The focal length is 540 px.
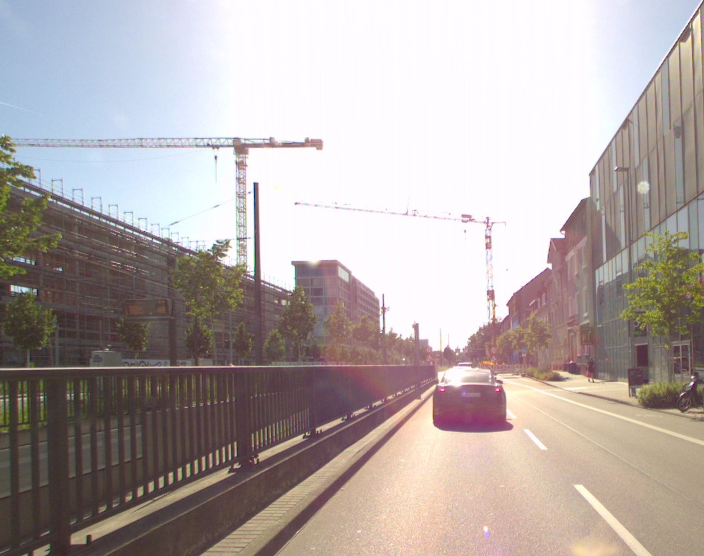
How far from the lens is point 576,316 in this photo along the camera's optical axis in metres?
48.8

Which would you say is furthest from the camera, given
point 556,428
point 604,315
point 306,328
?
point 604,315

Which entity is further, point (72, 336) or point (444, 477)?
point (72, 336)

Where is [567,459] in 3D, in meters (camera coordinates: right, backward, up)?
(3.39, -7.84, -2.80)

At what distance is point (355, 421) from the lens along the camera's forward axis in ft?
32.0

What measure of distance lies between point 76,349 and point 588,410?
63823 millimetres

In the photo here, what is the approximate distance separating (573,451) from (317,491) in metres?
5.01

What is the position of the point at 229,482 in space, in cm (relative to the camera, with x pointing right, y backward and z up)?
(-104, -482, -176)

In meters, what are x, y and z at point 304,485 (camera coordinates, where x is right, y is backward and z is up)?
(-0.53, -6.14, -2.33)

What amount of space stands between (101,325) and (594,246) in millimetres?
60751

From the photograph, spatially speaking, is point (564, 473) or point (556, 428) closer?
point (564, 473)

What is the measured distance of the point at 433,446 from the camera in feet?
31.7

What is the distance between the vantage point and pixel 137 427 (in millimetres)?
3866

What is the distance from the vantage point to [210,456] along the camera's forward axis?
190 inches

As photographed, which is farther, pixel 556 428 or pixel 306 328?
pixel 306 328

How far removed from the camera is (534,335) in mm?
52646

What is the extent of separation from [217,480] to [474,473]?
3686mm

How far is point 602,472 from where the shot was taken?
675cm

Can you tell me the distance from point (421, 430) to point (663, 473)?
6.26 m

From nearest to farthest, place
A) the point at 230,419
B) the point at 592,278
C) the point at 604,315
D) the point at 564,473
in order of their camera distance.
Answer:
1. the point at 230,419
2. the point at 564,473
3. the point at 604,315
4. the point at 592,278

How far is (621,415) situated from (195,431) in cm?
1393

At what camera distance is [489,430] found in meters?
11.8

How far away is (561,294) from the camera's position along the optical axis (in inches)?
2286
